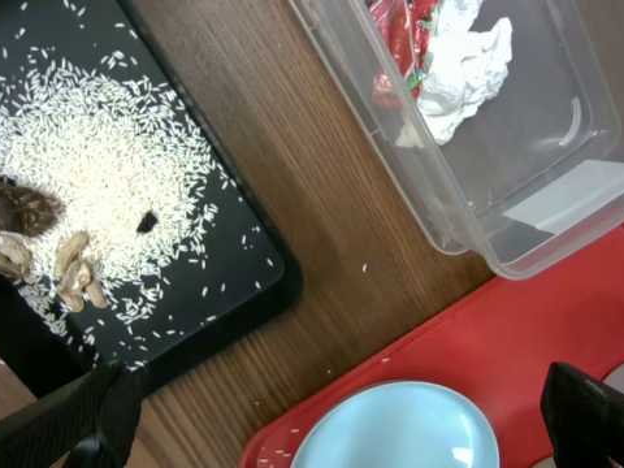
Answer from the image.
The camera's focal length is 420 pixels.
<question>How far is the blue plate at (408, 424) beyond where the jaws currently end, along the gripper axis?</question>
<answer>approx. 184 millimetres</answer>
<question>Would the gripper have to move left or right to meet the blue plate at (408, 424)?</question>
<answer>right</answer>
